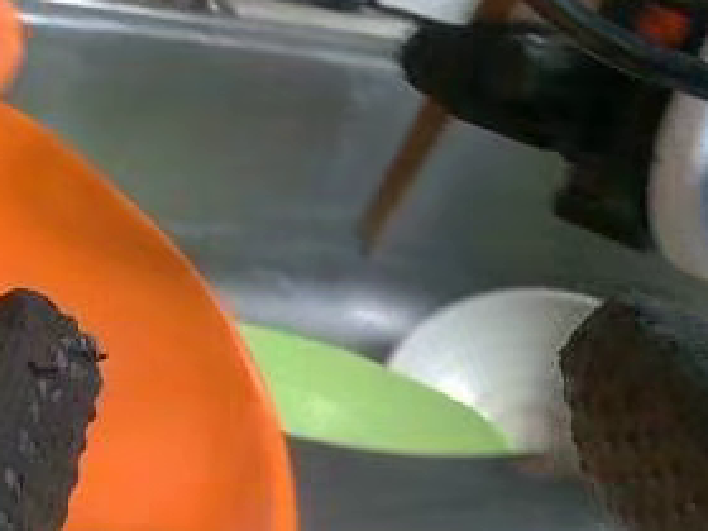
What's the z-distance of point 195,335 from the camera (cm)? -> Around 19.9 centimeters.
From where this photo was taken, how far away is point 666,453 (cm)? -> Depth: 8.7 centimeters.
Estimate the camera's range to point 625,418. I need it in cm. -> Looks like 9.5 centimeters.
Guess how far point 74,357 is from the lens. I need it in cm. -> Its depth is about 9.2 centimeters.
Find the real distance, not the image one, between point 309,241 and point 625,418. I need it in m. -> Approximately 0.563 meters.
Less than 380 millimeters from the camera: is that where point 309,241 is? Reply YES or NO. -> NO
